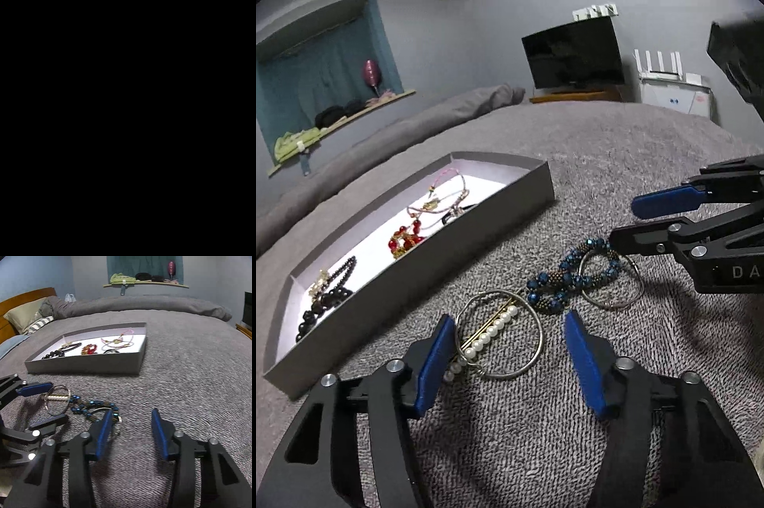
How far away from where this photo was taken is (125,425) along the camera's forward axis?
0.418 ft

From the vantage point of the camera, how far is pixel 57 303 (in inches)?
34.35

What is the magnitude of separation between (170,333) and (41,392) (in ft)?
1.153

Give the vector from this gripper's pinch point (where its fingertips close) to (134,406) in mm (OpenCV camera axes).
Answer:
(4, -9, 13)

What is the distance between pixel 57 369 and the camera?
200 millimetres

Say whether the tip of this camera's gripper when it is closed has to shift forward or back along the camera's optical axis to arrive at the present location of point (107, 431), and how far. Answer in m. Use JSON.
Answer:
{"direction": "back", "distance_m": 0.035}

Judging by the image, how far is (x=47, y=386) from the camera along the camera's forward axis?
0.157m

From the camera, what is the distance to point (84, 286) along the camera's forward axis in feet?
5.714

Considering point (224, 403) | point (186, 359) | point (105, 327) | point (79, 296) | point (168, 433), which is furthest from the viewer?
point (79, 296)

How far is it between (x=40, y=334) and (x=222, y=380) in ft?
3.162

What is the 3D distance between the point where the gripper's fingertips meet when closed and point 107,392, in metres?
0.050

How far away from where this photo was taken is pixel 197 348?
0.232m

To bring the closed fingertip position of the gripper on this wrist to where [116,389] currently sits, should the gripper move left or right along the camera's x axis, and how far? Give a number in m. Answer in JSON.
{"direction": "left", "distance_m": 0.019}

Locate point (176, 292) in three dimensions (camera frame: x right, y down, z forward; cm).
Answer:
(91.1, -167.3, 160.2)

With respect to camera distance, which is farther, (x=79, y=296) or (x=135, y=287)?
(x=79, y=296)

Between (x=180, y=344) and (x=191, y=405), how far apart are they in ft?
0.571

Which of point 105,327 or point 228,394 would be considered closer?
point 228,394

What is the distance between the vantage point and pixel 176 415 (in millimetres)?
125

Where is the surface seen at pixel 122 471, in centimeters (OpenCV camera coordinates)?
(-0.5, 8.8, 9.4)

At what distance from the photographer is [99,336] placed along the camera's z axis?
1.114ft

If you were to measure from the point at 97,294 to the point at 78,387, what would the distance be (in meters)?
2.492

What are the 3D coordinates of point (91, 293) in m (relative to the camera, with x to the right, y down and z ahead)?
(-0.715, -1.785, 1.851)

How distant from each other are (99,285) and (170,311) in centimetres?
196.0

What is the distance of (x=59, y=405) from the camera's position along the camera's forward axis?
15.4 centimetres

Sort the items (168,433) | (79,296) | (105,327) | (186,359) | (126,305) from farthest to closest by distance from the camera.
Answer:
(79,296)
(126,305)
(105,327)
(186,359)
(168,433)

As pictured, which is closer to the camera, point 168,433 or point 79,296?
point 168,433

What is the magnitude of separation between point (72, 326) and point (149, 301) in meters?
0.534
